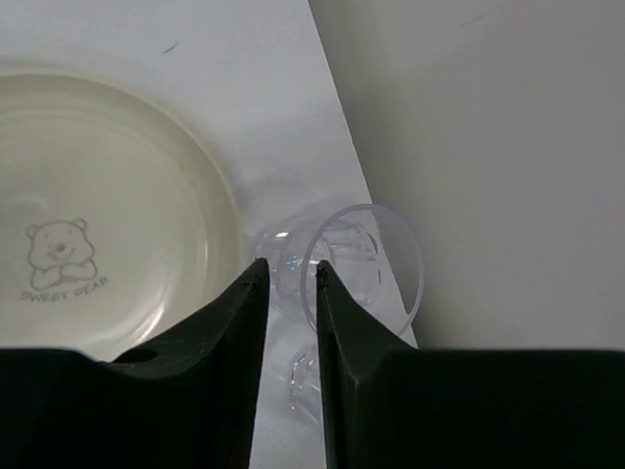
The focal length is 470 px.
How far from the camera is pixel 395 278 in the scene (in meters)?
0.384

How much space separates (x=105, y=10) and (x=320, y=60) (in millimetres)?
147

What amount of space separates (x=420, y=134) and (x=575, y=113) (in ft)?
0.373

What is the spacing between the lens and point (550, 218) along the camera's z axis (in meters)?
0.280

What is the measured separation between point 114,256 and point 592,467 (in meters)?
0.280

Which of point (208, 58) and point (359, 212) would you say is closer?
point (208, 58)

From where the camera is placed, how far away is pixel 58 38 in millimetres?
257

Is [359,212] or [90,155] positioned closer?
[90,155]

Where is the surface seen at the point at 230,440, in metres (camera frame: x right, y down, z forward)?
(-0.016, 0.040, 0.094)

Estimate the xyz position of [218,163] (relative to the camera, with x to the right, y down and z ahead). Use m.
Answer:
(-0.061, -0.046, 0.305)

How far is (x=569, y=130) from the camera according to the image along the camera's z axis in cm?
24.7

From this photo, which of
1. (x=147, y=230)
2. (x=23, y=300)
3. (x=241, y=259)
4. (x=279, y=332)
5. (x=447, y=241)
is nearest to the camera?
(x=23, y=300)

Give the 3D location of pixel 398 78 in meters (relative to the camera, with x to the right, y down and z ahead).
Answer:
(0.061, -0.111, 0.331)

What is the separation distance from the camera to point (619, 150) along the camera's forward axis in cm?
23.0

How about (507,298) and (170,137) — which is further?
(507,298)

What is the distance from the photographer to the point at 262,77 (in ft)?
1.049

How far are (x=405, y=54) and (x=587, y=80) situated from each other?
12.3 cm

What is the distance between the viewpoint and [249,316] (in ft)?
0.383

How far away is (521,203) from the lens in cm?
29.1

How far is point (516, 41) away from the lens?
24.9 centimetres

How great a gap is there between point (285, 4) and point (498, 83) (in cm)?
15.9

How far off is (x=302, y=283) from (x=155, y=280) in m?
0.101

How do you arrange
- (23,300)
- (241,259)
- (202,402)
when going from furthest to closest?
(241,259), (23,300), (202,402)
